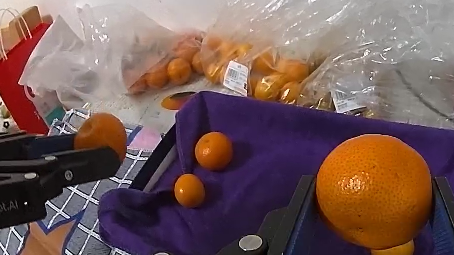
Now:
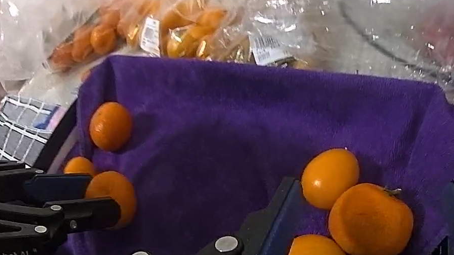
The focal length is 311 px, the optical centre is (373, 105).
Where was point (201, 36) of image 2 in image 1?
[285, 83]
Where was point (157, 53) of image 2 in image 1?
[244, 93]
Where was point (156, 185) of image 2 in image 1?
[261, 197]
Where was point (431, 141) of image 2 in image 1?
out of view
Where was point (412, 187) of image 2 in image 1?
hidden
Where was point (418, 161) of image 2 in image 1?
out of view
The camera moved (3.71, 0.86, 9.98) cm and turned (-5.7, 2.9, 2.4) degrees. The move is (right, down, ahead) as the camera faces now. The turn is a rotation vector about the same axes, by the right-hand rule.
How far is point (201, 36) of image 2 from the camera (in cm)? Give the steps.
In image 1: (285, 83)
Lens distortion: too large to triangulate
Estimated depth ≈ 26.7 cm
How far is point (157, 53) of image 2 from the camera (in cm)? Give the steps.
In image 1: (244, 93)
Lens distortion: too large to triangulate
Estimated depth ≈ 26.6 cm
